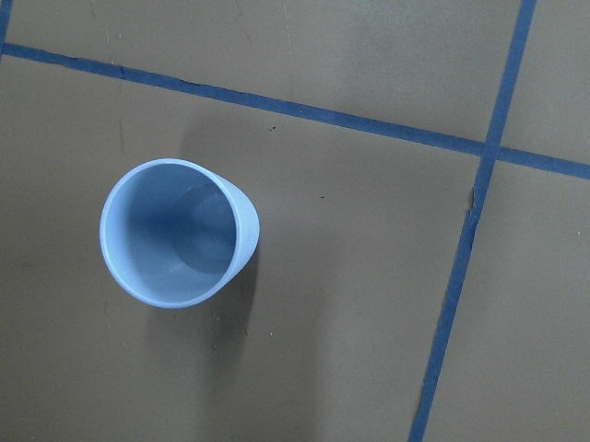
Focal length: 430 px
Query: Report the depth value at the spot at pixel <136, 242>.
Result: 26.1 centimeters.
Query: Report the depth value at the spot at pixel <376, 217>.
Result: 31.3 centimeters.
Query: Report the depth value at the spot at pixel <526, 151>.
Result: 30.0 centimeters.
